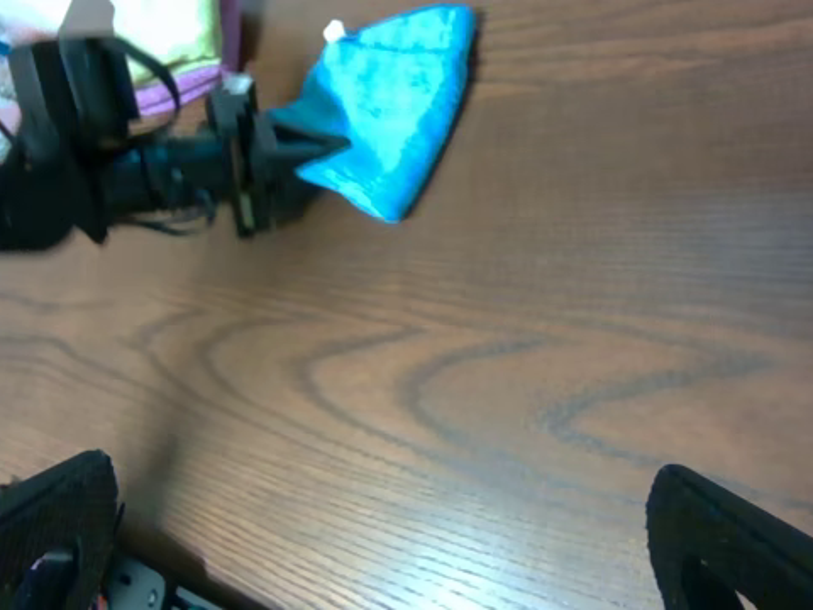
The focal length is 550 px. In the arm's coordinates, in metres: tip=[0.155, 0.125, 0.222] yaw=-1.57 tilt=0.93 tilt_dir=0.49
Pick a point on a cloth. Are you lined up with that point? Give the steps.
Cloth: pixel (387, 83)
Where the gripper would land if lowered vertically: (622, 507)
Offset right in the image ~ -0.124 m
Offset up in the image ~ 0.307 m
Image right, in the arm's axes = (cos(yaw), sin(yaw)) = (cos(-1.57), sin(-1.57)) = (0.001, -1.000)
Image up, in the arm's axes = (-sin(yaw), cos(yaw)) = (1.000, 0.001)
Move = offset right * image right + offset up * image up = -0.124 * (0.001, -1.000) + 0.307 * (1.000, 0.001) = (0.307, 0.124) m
Target = tip + move = (0.155, 0.125) + (0.307, 0.124) = (0.462, 0.249) m
Length of the move = sqrt(0.307**2 + 0.124**2) = 0.331 m
Lined up (within 0.02 m)? 0.331 >= 0.02, so no
